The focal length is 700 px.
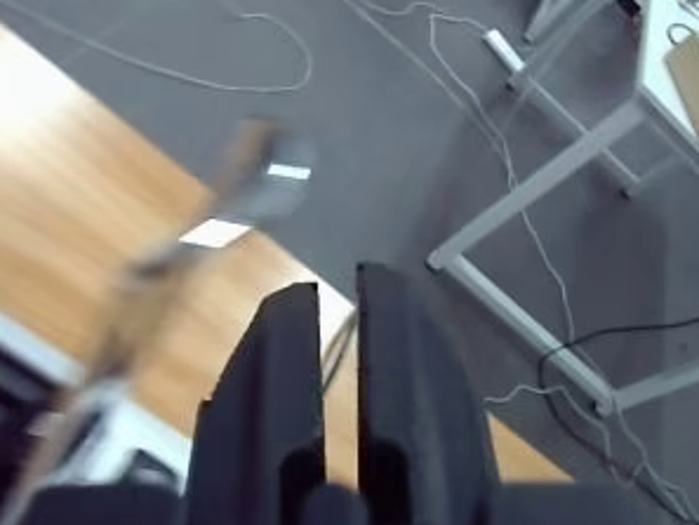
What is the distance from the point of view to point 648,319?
8.418 ft

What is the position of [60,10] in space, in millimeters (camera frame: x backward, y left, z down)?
(-1689, 685, -594)

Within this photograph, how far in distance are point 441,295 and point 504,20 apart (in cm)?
179.6

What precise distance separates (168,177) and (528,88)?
2.639m

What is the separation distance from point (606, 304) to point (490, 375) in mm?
761

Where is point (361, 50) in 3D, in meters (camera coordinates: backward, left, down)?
(-2.400, -0.038, -0.702)

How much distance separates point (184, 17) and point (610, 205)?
1.817 m

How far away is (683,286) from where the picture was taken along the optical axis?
2.905 meters

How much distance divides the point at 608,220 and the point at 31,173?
2.618m

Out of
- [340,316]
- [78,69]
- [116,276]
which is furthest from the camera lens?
[78,69]

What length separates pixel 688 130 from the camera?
1483 mm

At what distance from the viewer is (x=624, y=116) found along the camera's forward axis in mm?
1542

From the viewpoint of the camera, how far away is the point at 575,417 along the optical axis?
1989mm

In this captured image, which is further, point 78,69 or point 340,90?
point 340,90

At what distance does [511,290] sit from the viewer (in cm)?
215.2

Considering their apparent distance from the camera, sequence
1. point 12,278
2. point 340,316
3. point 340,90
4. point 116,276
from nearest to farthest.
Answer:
point 12,278
point 116,276
point 340,316
point 340,90

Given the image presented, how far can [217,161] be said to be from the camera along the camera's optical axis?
1728mm

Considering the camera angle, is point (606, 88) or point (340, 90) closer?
point (340, 90)

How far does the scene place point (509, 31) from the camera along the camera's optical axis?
3220 mm

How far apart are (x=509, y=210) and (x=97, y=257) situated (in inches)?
56.68

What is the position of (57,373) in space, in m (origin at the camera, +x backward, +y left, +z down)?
(-0.229, 0.098, 0.037)

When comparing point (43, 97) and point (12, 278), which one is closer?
point (12, 278)

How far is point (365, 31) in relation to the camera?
2.491 metres
